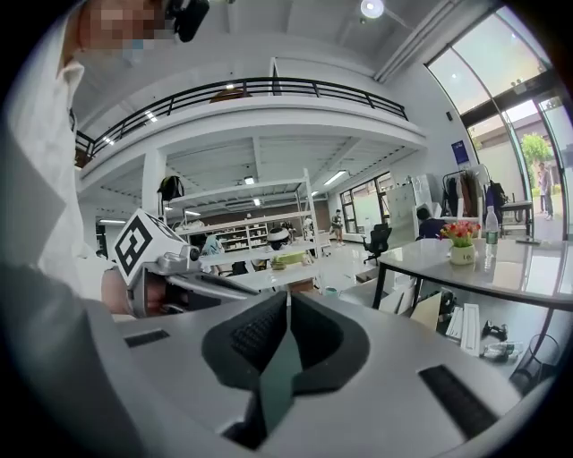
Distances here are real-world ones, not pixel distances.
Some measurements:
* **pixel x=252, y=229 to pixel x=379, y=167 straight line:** 501 cm.
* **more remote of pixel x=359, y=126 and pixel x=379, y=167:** Pixel x=379, y=167.
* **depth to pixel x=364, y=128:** 185 cm.
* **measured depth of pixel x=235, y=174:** 345 cm.
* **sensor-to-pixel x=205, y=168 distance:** 278 cm.
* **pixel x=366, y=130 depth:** 186 cm.
